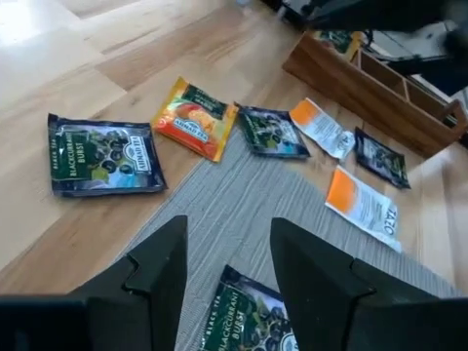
Would a ruler show the dark sachet at 101,150 as wider than 1.3 inches?
yes
